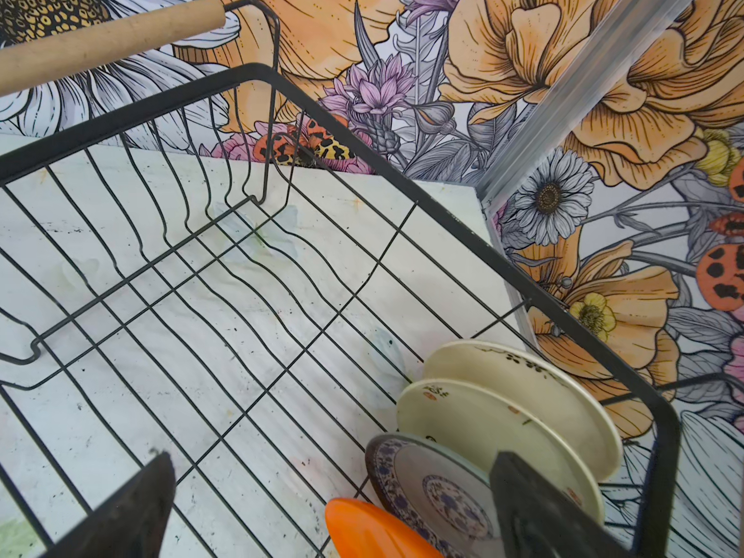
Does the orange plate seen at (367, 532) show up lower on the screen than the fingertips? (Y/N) Y.
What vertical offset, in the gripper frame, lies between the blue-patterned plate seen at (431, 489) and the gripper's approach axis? Down by 16.0 centimeters.
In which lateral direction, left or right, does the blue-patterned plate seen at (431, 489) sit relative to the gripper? Right.
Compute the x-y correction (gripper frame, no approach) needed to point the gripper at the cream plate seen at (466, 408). Right by 10.1 centimeters, then down by 9.7 centimeters.
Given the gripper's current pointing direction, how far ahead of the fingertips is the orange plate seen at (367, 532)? 5.9 centimeters.
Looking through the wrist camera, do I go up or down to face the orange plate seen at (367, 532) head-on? Down.
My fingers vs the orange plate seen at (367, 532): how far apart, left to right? Right by 2.3 centimeters.
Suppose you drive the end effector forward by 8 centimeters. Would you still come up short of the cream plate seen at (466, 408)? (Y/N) Y.
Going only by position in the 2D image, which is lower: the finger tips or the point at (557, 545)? The point at (557, 545).
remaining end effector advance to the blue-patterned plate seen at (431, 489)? 9.8 centimeters.
